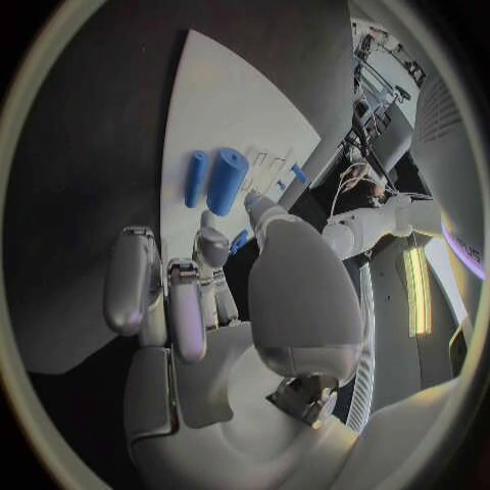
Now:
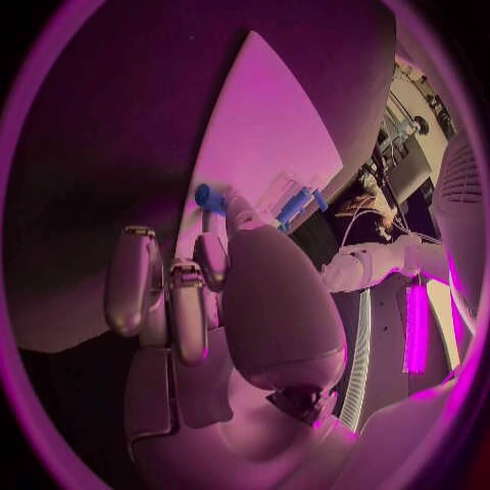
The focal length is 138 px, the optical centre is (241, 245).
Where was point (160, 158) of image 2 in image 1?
[132, 153]
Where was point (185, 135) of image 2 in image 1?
[150, 130]
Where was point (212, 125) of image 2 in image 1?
[171, 116]
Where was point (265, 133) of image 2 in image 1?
[223, 114]
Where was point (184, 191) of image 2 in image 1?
[157, 179]
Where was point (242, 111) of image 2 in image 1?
[195, 100]
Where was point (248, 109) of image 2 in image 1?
[201, 97]
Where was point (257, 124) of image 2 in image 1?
[213, 107]
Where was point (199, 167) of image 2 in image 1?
[166, 156]
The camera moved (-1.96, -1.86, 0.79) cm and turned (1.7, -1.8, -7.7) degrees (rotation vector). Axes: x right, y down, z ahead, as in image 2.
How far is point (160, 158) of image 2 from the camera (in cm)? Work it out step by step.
In image 1: (132, 153)
Lens distortion: too large to triangulate
Depth by eye ≈ 6.8 cm
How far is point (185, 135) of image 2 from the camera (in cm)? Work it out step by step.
In image 1: (150, 130)
Lens distortion: too large to triangulate
Depth by eye ≈ 6.6 cm
